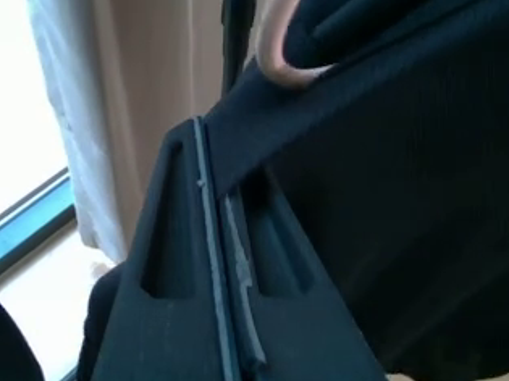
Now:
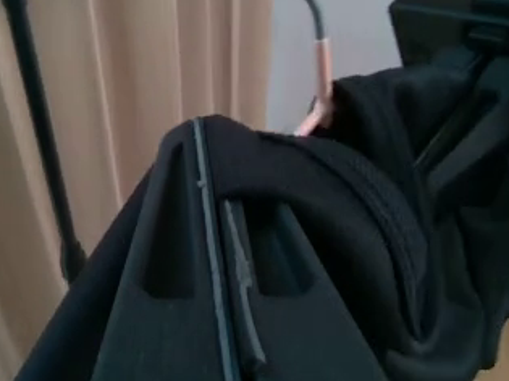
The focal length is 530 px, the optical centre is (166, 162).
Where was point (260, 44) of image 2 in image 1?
out of view
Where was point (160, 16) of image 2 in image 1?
out of view
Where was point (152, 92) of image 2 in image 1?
out of view
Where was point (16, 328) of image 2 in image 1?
[140, 96]
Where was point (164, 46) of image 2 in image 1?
out of view
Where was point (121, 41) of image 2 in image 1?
out of view
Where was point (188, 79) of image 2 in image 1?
out of view
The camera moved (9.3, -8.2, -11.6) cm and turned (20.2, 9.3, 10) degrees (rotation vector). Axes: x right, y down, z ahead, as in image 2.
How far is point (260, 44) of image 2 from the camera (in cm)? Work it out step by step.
In image 1: out of view, so can't triangulate
Estimated depth ≈ 135.5 cm
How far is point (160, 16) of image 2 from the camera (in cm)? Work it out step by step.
In image 1: out of view, so can't triangulate
Estimated depth ≈ 96.1 cm
